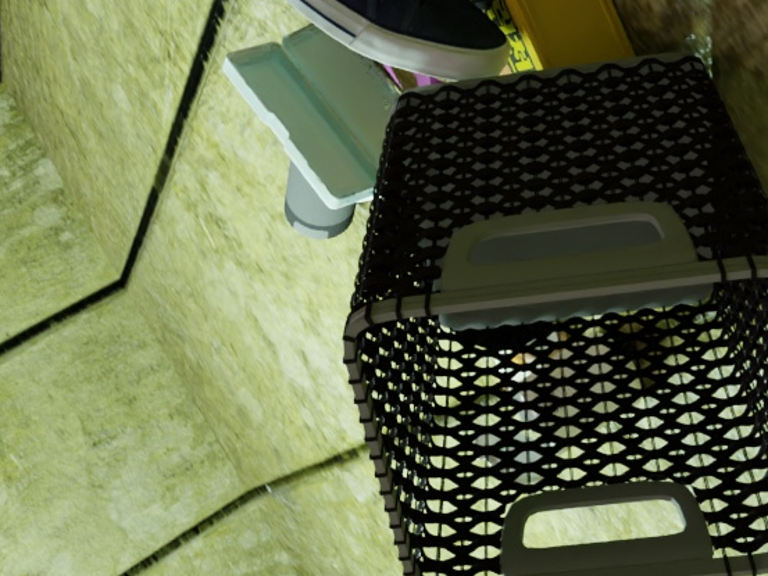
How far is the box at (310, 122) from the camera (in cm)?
123.4
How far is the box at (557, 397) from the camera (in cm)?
112.4
